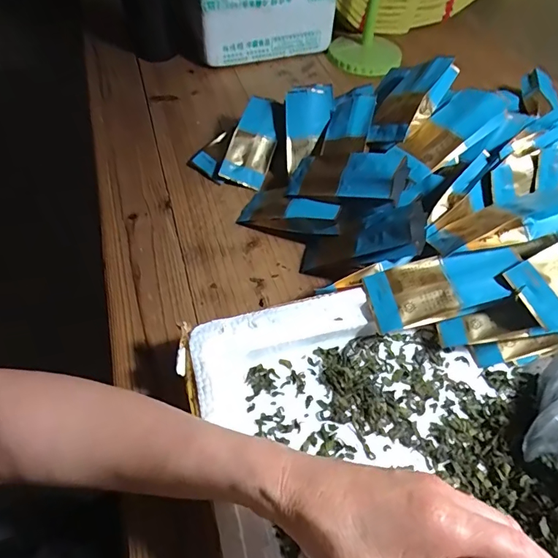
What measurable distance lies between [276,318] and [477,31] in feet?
2.673

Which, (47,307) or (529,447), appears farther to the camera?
(47,307)

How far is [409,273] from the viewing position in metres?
0.375

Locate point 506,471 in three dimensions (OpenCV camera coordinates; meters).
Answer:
(0.167, 0.141, 0.313)

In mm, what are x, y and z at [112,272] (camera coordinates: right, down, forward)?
(-174, -7, 446)

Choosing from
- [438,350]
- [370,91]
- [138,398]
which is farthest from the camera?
[370,91]

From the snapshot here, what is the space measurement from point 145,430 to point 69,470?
0.053m

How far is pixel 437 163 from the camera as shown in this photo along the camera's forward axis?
448mm

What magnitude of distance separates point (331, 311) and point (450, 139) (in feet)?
0.756

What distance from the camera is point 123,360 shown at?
1.320ft

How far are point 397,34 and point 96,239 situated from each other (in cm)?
71.4

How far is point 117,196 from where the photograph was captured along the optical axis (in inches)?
20.89

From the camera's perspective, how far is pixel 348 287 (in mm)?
387

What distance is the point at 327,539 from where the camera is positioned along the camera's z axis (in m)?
0.215

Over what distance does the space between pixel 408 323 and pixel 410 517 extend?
17.4cm

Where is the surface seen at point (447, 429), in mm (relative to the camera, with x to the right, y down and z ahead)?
(134, 120, 341)

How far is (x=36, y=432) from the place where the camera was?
0.253 metres

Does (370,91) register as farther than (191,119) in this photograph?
No

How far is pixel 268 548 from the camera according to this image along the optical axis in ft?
0.907

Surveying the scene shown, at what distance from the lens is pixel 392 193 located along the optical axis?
0.412 metres

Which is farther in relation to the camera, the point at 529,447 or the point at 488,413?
the point at 488,413

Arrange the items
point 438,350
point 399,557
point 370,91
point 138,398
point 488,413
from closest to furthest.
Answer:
point 399,557 → point 138,398 → point 488,413 → point 438,350 → point 370,91

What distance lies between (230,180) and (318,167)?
12.4 centimetres
